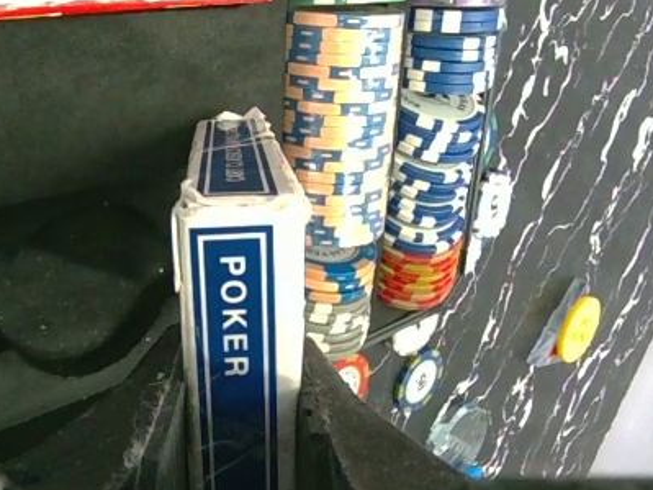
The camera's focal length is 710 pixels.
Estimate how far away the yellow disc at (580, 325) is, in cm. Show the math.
Physical span ~ 5.0 cm
Opposite edges: (564, 359), (595, 297)
Apparent span = sqrt((595 - 564)**2 + (359 - 297)**2) = 69 px
Depth = focal length * physical span / apparent span = 710 * 5.0 / 69 = 51.4 cm
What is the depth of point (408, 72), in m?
0.229
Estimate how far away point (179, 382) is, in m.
0.113
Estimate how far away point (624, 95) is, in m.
0.466
